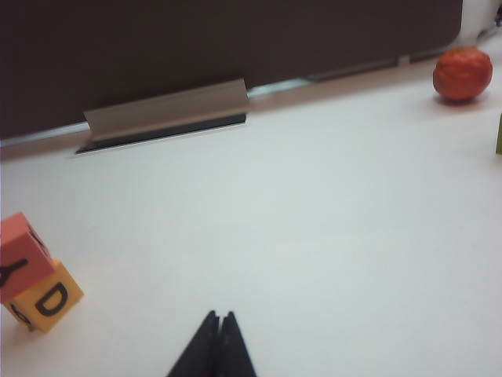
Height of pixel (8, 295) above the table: 5.6 centimetres
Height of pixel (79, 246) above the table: 0.0 centimetres
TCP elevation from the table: 17.5 centimetres
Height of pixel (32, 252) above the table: 8.1 centimetres
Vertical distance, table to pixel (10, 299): 4.8 centimetres
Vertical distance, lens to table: 25.4 centimetres
